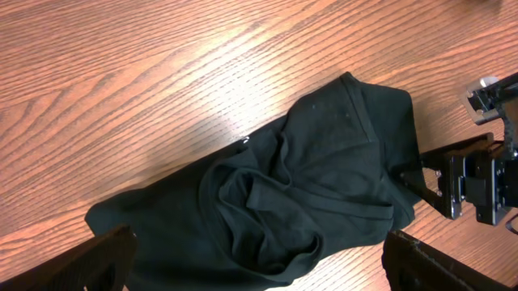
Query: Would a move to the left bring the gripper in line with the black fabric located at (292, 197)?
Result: No.
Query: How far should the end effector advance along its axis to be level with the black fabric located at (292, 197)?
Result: Roughly 6.3 inches ahead of the tips.
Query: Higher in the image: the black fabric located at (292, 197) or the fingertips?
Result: In the image, the black fabric located at (292, 197) appears higher than the fingertips.
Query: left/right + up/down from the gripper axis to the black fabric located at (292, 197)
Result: Move the gripper 1.4 inches to the right and 4.1 inches down.
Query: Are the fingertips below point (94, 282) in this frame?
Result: No.
